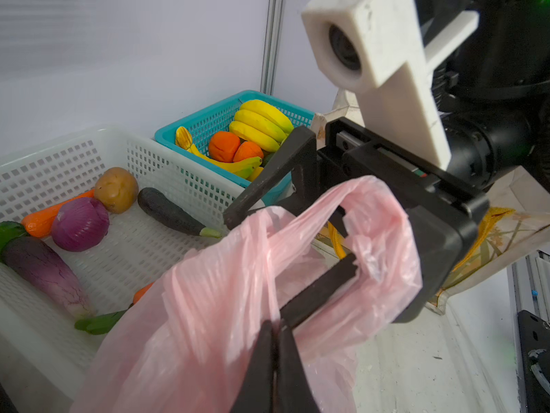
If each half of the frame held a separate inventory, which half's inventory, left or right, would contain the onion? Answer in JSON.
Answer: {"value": "left"}
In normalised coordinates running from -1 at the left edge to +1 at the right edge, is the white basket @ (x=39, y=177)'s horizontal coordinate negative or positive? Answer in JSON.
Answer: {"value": "negative"}
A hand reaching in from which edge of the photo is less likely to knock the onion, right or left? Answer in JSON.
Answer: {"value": "right"}
